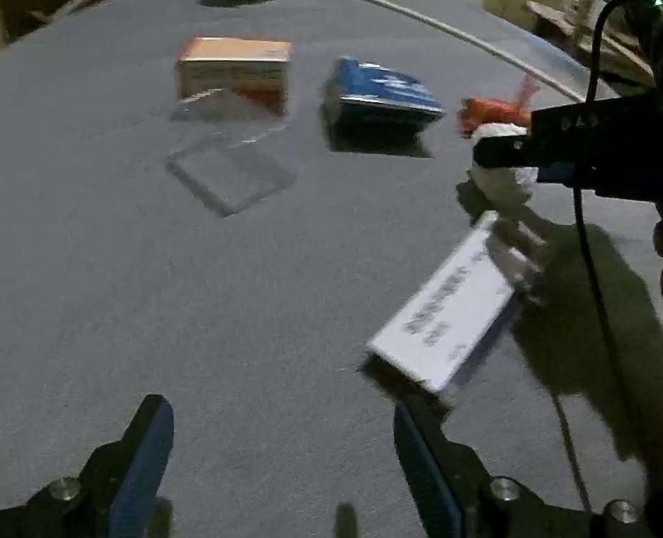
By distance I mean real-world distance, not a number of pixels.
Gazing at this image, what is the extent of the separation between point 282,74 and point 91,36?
33.3 cm

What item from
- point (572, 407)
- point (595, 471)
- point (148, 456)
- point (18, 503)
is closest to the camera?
point (148, 456)

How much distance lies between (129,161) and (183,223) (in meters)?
0.08

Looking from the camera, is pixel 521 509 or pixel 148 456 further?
pixel 148 456

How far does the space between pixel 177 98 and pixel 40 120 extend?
4.96 inches

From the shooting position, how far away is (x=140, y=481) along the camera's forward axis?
0.08 meters

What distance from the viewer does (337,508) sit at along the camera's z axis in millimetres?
154

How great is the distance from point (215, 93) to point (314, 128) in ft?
0.26

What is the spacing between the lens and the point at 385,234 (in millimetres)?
249

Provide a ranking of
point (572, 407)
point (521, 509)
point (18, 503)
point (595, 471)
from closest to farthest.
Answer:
point (521, 509) < point (18, 503) < point (595, 471) < point (572, 407)

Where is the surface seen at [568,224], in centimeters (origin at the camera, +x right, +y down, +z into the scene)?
(16.8, -3.2, 27.6)

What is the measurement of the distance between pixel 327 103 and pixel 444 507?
12.19 inches

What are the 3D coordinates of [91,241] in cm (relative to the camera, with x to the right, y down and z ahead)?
(-13.7, -1.7, 22.6)

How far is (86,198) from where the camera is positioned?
247 millimetres

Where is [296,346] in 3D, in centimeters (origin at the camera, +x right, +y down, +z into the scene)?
(-1.6, 3.5, 19.8)

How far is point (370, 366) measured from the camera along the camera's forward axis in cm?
19.5

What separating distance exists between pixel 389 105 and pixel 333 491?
0.23 m

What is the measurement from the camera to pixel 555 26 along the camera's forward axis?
4.056 ft

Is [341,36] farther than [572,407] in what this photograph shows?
Yes

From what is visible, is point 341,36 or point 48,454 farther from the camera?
point 341,36

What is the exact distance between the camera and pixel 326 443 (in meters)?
0.17

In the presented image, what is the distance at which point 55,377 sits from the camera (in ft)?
0.56

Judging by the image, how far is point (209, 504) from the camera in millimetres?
148
